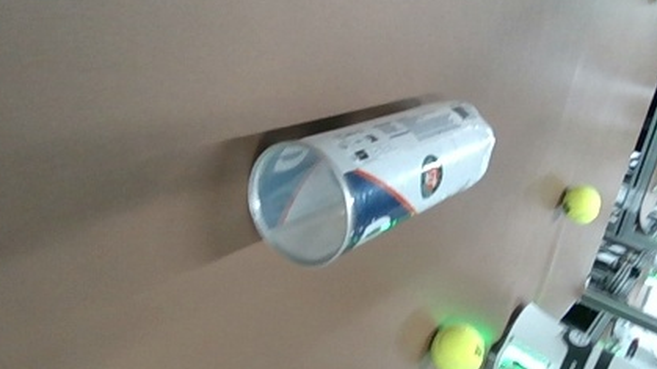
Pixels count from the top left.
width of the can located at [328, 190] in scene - 6.9 centimetres
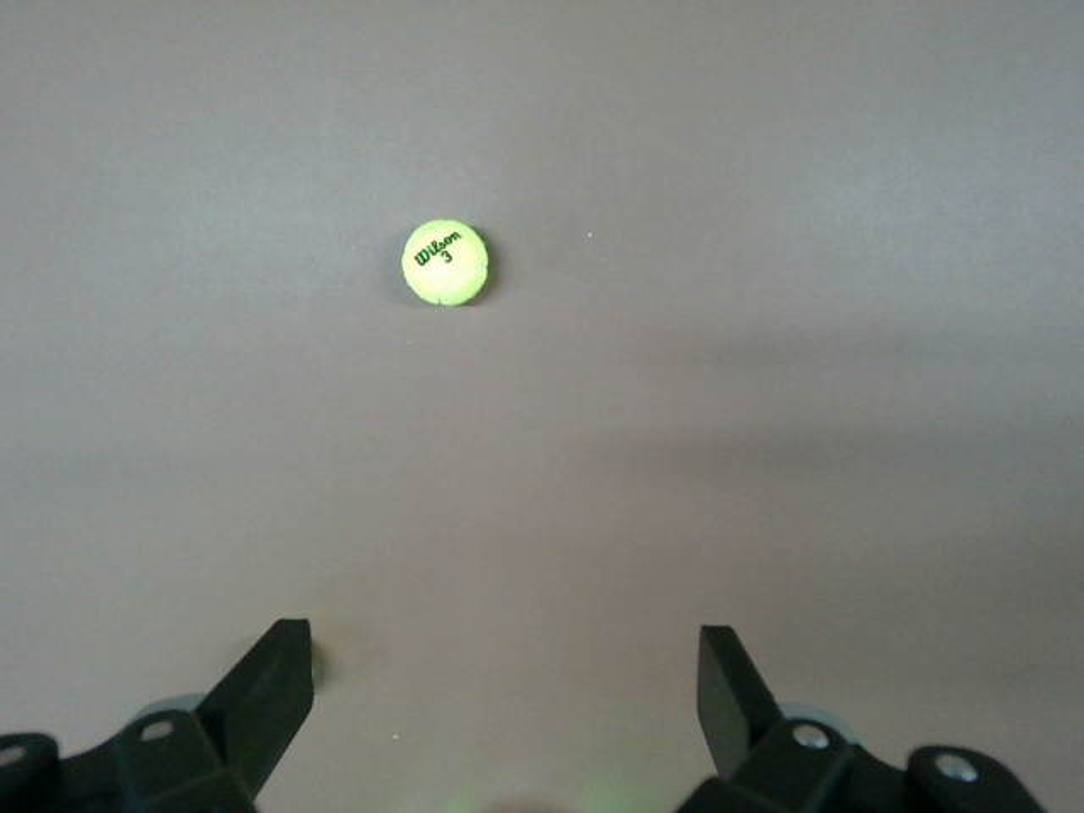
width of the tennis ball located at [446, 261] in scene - 6.7 centimetres
